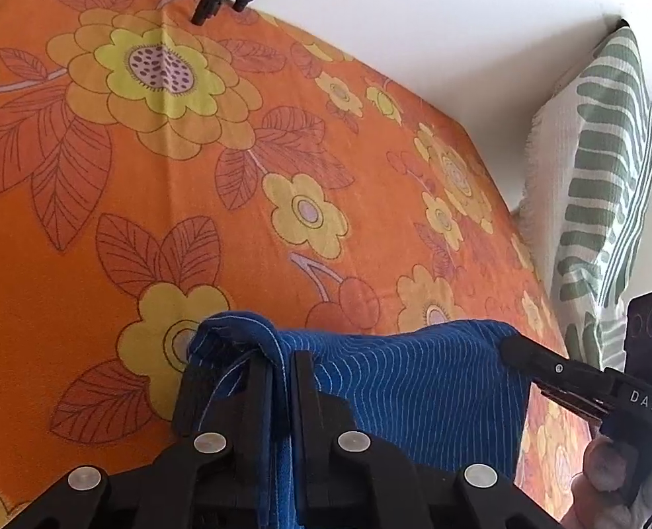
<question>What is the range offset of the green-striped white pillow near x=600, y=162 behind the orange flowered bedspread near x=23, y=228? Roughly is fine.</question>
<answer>42 centimeters</answer>
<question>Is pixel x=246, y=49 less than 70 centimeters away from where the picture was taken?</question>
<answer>yes</answer>
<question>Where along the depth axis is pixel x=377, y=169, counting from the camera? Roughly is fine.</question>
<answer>38 centimeters</answer>
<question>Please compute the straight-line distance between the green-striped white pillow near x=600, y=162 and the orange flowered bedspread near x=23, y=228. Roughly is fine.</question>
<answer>75 centimeters</answer>
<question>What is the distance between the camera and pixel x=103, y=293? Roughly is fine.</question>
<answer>16 centimeters</answer>
